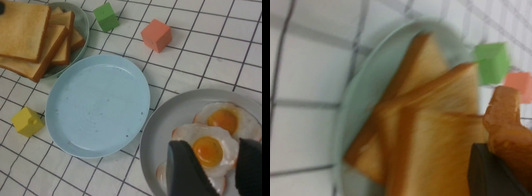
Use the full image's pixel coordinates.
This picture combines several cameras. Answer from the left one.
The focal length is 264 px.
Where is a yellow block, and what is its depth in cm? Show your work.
Pixel: (27, 121)
Opposite edges: (16, 131), (37, 113)
Apparent size = sqrt((37 - 16)^2 + (131 - 113)^2) = 28 px
True size: about 5.1 cm
Distance = focal length * true size / apparent size = 264 * 5.1 / 28 = 48.1 cm
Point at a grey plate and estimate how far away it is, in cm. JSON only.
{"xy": [162, 123], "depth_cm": 40.7}
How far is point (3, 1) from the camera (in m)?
0.485
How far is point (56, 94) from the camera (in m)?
0.490
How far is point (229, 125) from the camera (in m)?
0.365
